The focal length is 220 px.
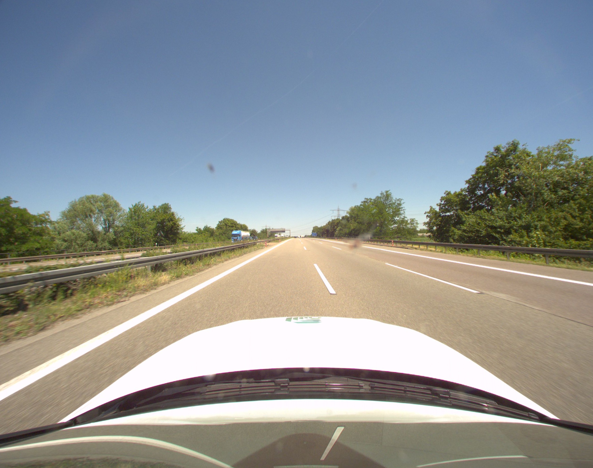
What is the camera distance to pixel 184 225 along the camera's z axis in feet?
175

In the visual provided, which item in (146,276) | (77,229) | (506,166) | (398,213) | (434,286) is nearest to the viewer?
(434,286)

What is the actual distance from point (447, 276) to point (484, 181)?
2385cm

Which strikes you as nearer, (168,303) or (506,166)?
(168,303)

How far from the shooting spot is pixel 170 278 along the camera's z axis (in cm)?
791

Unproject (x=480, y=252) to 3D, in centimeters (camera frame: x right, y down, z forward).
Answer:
(1214, 134, 1497)

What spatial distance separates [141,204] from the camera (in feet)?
155

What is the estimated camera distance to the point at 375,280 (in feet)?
23.8

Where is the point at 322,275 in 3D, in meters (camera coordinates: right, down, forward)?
(0.79, 1.56, 8.12)

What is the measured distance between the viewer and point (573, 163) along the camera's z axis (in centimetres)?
1827

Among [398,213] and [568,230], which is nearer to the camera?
[568,230]

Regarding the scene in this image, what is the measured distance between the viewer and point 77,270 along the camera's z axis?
5475 mm

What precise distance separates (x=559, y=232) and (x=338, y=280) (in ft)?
57.2

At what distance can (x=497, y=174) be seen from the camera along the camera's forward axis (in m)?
22.8

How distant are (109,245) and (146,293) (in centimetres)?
4592

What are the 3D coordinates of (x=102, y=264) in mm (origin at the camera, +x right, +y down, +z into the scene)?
(-5534, 890, 6183)

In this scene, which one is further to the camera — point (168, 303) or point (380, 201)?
point (380, 201)

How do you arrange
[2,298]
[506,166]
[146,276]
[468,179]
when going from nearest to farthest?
[2,298], [146,276], [506,166], [468,179]

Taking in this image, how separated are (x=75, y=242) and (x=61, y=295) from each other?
46.6 metres

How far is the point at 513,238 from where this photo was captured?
16077 millimetres

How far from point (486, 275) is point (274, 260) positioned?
394 inches

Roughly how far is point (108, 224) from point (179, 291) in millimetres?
49704

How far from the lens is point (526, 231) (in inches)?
644
